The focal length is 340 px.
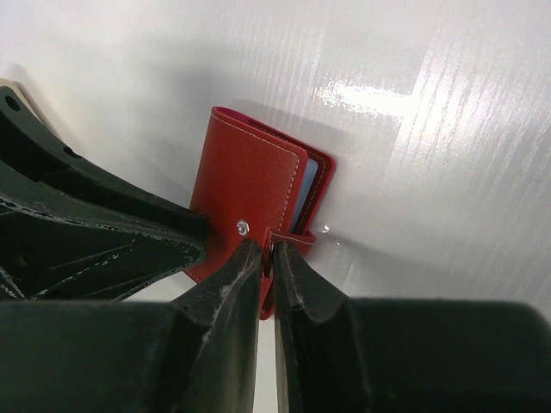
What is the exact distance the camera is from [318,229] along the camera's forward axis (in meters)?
0.18

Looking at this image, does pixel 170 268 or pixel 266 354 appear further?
pixel 266 354

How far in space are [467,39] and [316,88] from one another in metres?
0.07

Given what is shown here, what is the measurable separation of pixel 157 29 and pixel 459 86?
18.4 centimetres

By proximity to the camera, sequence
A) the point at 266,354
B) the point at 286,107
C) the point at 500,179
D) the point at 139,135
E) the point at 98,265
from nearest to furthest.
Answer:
the point at 500,179 < the point at 98,265 < the point at 286,107 < the point at 266,354 < the point at 139,135

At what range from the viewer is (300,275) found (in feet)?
0.32

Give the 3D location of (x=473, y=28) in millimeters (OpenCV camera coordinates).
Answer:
(77, -68, 130)

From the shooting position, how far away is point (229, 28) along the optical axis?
19.0 cm

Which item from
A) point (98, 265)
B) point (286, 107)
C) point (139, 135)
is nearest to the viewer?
point (98, 265)

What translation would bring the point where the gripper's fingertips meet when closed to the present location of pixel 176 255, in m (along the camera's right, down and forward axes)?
(-0.046, 0.006, 0.021)

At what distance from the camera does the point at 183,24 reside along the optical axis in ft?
0.68

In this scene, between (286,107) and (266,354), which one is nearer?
(286,107)

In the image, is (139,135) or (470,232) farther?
(139,135)

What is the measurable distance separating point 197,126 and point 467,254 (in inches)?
6.41

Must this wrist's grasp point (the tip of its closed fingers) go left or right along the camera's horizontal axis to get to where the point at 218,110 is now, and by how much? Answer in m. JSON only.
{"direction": "left", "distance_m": 0.027}

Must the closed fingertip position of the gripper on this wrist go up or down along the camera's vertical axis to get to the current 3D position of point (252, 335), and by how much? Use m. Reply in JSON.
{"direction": "down", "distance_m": 0.019}

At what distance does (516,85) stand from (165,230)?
15.9 centimetres

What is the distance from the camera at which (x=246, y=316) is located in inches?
3.31

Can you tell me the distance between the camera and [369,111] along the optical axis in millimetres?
155

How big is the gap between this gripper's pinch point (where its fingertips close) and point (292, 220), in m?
0.02

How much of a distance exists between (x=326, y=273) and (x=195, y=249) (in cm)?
6.9

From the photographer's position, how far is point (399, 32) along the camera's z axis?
14.4 cm

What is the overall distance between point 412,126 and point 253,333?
4.24 inches

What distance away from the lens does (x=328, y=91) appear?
16.4 cm

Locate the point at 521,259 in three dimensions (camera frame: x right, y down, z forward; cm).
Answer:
(9.7, 2.1, 13.2)

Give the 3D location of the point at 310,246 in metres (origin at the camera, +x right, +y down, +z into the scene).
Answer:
(0.019, 0.021, 0.173)

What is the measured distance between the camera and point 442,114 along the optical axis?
139mm
